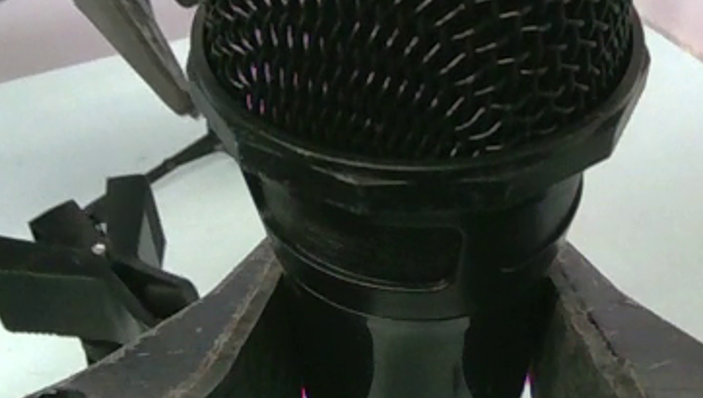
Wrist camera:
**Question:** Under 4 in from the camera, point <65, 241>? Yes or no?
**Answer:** No.

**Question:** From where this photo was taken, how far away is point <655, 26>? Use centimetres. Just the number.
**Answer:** 76.6

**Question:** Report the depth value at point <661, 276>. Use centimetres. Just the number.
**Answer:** 50.8

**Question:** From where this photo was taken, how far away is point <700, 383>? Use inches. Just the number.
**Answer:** 3.0

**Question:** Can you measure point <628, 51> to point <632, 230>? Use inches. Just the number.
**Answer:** 18.9

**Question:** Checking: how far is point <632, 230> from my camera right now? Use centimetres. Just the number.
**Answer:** 54.3

